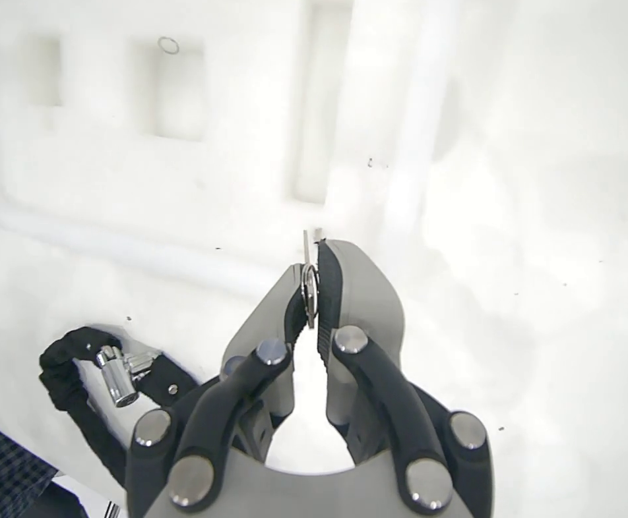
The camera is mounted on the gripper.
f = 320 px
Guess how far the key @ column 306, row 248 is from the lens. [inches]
7.0
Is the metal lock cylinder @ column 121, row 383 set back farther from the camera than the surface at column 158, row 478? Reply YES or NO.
YES
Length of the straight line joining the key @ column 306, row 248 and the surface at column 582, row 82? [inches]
6.6
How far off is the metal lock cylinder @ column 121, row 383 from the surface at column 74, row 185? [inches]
6.0
